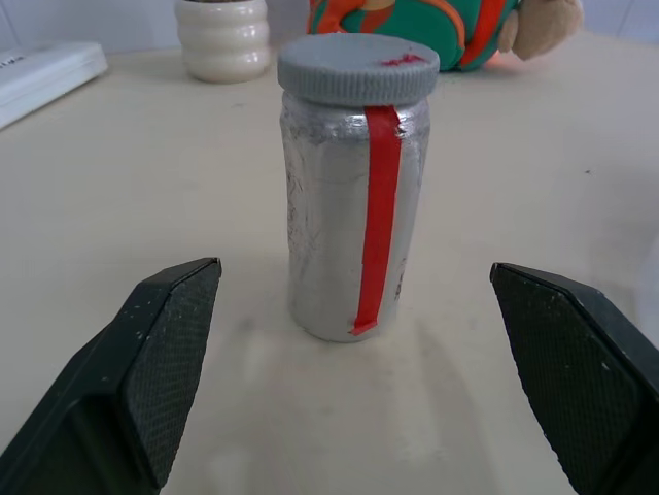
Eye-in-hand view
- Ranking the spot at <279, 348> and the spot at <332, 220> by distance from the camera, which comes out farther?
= spot at <279, 348>
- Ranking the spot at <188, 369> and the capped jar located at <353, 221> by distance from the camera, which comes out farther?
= capped jar located at <353, 221>
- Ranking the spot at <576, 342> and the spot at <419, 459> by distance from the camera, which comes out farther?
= spot at <419, 459>
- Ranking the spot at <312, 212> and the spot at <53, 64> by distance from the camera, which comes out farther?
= spot at <53, 64>
